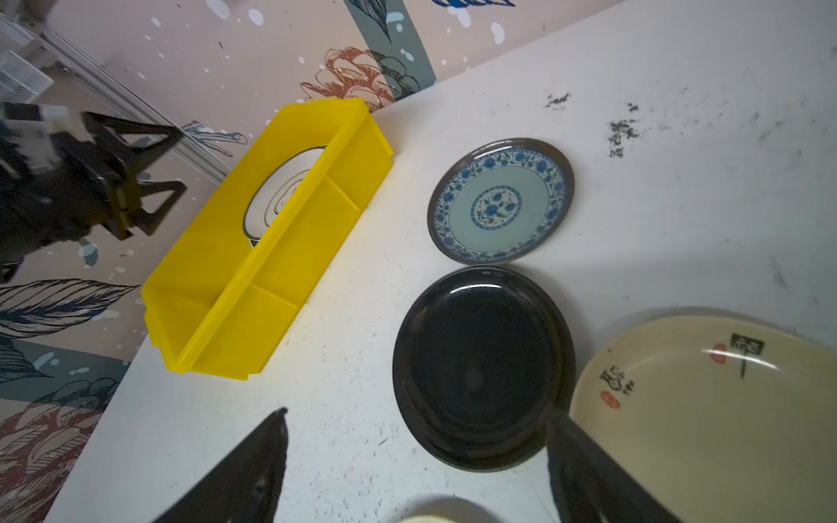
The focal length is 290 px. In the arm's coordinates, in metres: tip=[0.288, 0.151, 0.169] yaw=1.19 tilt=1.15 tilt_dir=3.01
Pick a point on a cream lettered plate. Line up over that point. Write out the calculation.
Cream lettered plate: pixel (704, 398)
Going straight down, the gripper lands at: (520, 456)
Offset right in the picture ≈ 0.112 m
Offset up in the picture ≈ 0.027 m
Picture right, in the arm's axes = (cos(yaw), sin(yaw)) = (cos(1.19), sin(1.19)) = (0.372, 0.928)
Picture up, in the arm's axes = (-sin(yaw), cos(yaw)) = (-0.928, 0.372)
Move = offset right × picture right + offset up × picture up = 0.112 × (0.372, 0.928) + 0.027 × (-0.928, 0.372) = (0.017, 0.114) m
Goal = tip + move = (0.288, 0.151) + (0.017, 0.114) = (0.305, 0.265) m
Distance to move = √(0.017² + 0.114²) = 0.115 m
Already lined up (within 0.02 m)? 0.115 ≥ 0.02, so no
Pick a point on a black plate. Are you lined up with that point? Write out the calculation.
Black plate: pixel (484, 358)
Going straight down, the gripper lands at: (520, 456)
Offset right in the picture ≈ -0.020 m
Offset up in the picture ≈ 0.068 m
Picture right, in the arm's axes = (cos(yaw), sin(yaw)) = (cos(1.19), sin(1.19)) = (0.372, 0.928)
Picture up, in the arm's axes = (-sin(yaw), cos(yaw)) = (-0.928, 0.372)
Move = offset right × picture right + offset up × picture up = -0.020 × (0.372, 0.928) + 0.068 × (-0.928, 0.372) = (-0.071, 0.007) m
Goal = tip + move = (0.288, 0.151) + (-0.071, 0.007) = (0.217, 0.158) m
Distance to move = √((-0.071)² + 0.007²) = 0.071 m
Lined up (within 0.02 m)? 0.071 ≥ 0.02, so no
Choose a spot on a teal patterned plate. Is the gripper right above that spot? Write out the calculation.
Teal patterned plate: pixel (501, 198)
Going straight down, the gripper lands at: (520, 456)
Offset right in the picture ≈ 0.022 m (measured in the arm's xy plane; from this camera angle, the point appears left of the landing spot)
Offset up in the picture ≈ 0.221 m
Picture right, in the arm's axes = (cos(yaw), sin(yaw)) = (cos(1.19), sin(1.19)) = (0.372, 0.928)
Picture up, in the arm's axes = (-sin(yaw), cos(yaw)) = (-0.928, 0.372)
Move = offset right × picture right + offset up × picture up = 0.022 × (0.372, 0.928) + 0.221 × (-0.928, 0.372) = (-0.197, 0.103) m
Goal = tip + move = (0.288, 0.151) + (-0.197, 0.103) = (0.091, 0.254) m
Distance to move = √((-0.197)² + 0.103²) = 0.222 m
Lined up (within 0.02 m)? 0.222 ≥ 0.02, so no
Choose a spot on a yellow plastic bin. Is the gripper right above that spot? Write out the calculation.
Yellow plastic bin: pixel (225, 293)
Going straight down, the gripper lands at: (520, 456)
Offset right in the picture ≈ -0.264 m
Offset up in the picture ≈ 0.141 m
Picture right, in the arm's axes = (cos(yaw), sin(yaw)) = (cos(1.19), sin(1.19)) = (0.372, 0.928)
Picture up, in the arm's axes = (-sin(yaw), cos(yaw)) = (-0.928, 0.372)
Move = offset right × picture right + offset up × picture up = -0.264 × (0.372, 0.928) + 0.141 × (-0.928, 0.372) = (-0.229, -0.193) m
Goal = tip + move = (0.288, 0.151) + (-0.229, -0.193) = (0.059, -0.042) m
Distance to move = √((-0.229)² + (-0.193)²) = 0.299 m
Lined up (within 0.02 m)? 0.299 ≥ 0.02, so no
